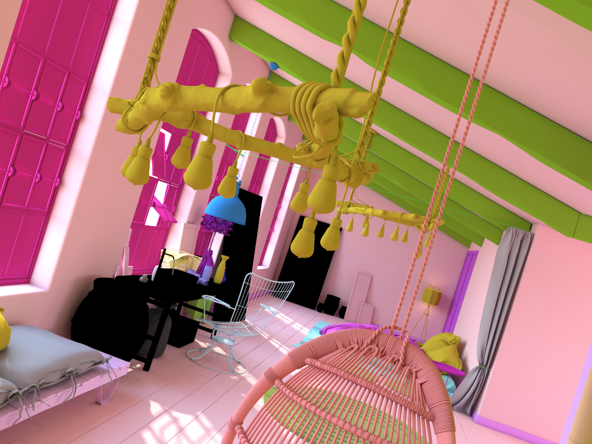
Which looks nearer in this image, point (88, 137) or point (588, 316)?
point (88, 137)

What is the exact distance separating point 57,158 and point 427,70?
3.11m

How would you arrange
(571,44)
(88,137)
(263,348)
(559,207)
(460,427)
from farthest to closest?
(263,348)
(460,427)
(559,207)
(88,137)
(571,44)

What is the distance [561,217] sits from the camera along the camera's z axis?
5903 mm

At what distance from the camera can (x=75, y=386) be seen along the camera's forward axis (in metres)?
3.85

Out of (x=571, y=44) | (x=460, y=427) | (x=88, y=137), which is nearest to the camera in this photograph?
(x=571, y=44)

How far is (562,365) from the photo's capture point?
24.2ft

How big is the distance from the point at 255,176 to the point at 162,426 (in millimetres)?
6637

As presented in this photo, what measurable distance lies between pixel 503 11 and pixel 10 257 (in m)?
4.03

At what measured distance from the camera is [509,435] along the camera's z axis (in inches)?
291

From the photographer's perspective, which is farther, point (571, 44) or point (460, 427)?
point (460, 427)

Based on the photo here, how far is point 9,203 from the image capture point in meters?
4.15

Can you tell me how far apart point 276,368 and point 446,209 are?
8.72m

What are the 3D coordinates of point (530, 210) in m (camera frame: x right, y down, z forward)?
(2.59, -0.13, 5.96)

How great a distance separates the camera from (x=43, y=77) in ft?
13.5

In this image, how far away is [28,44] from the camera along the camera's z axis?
386cm

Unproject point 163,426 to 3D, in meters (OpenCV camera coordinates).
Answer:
(-1.07, 1.65, 4.36)

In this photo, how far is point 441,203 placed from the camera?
1004 cm

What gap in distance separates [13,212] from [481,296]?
817cm

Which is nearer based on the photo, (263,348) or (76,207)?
(76,207)

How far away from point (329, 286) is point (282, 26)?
8.96 m

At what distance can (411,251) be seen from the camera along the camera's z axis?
13.7 meters

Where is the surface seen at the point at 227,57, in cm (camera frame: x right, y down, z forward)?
(-87, -208, 688)
